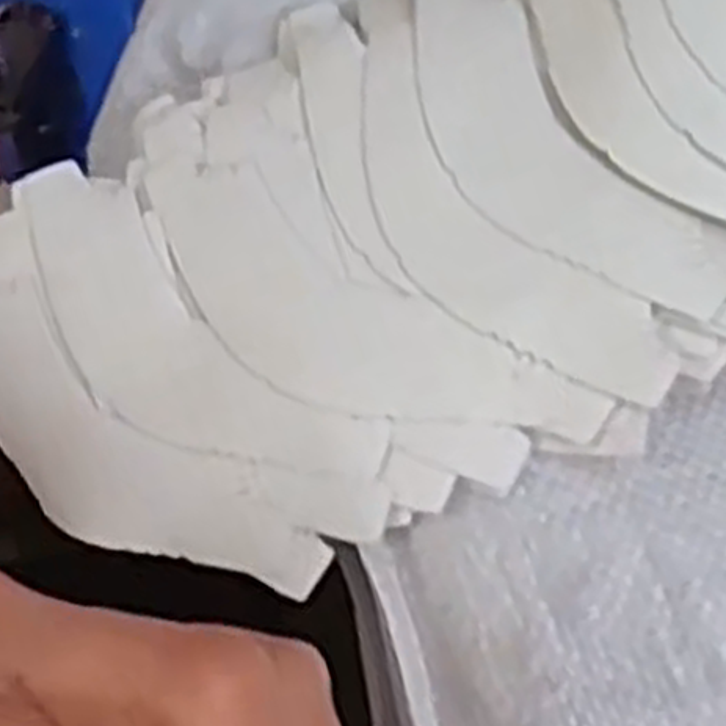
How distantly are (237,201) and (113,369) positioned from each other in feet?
0.173

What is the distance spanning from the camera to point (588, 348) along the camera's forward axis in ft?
0.965

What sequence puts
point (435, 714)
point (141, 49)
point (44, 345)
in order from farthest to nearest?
point (141, 49) > point (44, 345) > point (435, 714)

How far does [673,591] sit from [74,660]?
0.158 m

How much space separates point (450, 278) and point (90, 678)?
0.513 feet

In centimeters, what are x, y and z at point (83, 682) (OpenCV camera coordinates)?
(-3.8, 4.3, 17.1)

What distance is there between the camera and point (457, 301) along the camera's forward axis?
29.9cm

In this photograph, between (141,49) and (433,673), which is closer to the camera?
(433,673)

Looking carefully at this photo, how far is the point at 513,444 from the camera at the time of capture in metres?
0.294

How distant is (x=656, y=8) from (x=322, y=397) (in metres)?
0.129

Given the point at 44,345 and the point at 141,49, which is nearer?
the point at 44,345

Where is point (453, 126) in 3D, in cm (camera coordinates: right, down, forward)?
(2.3, -6.0, 31.6)

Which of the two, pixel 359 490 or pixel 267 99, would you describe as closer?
pixel 359 490

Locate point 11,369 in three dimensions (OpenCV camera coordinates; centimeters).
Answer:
(-9.0, 0.2, 31.7)

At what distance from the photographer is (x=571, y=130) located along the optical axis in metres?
0.314

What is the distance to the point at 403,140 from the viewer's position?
1.029ft

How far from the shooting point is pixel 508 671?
28.3 centimetres

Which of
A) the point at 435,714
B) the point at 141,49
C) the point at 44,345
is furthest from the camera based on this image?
the point at 141,49

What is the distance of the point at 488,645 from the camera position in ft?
0.939

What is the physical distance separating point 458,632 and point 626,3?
0.162 m

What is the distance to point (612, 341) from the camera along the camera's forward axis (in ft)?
0.966

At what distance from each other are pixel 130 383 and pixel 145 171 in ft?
0.184

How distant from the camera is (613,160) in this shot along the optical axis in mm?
308
